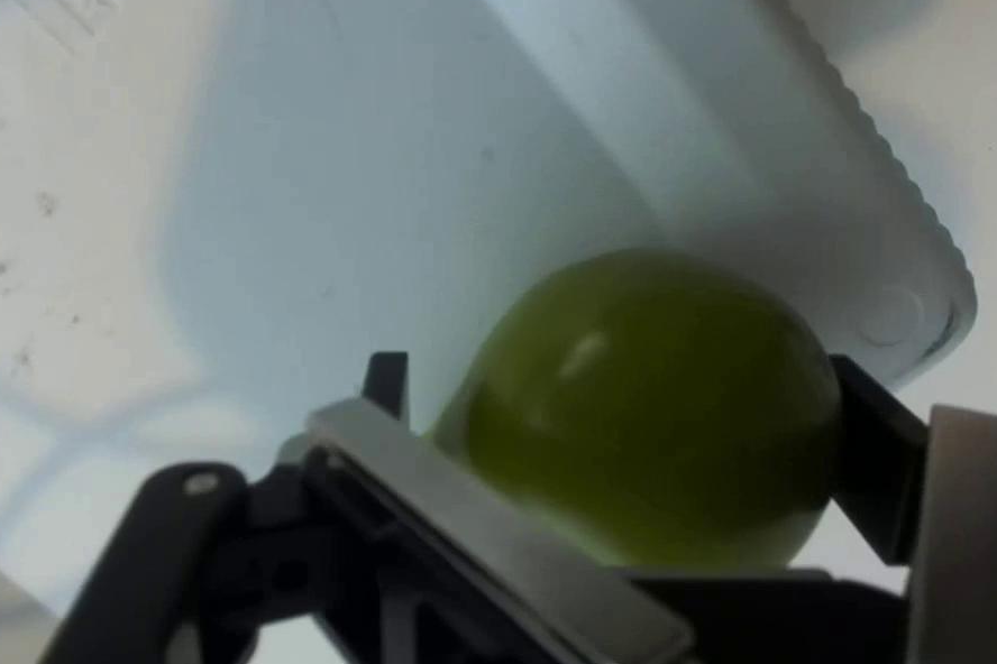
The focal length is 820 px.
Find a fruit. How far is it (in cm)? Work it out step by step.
Location: (643, 412)
Edge pixels: (508, 313), (819, 514)
Apparent size = √((819 - 508)² + (514 - 313)²) = 370 px
Real size ≈ 6.6 cm
Depth = focal length · real size / apparent size = 820 · 6.6 / 370 = 14.6 cm
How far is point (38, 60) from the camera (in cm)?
16.7
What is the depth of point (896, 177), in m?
0.16
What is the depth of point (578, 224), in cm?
17.5
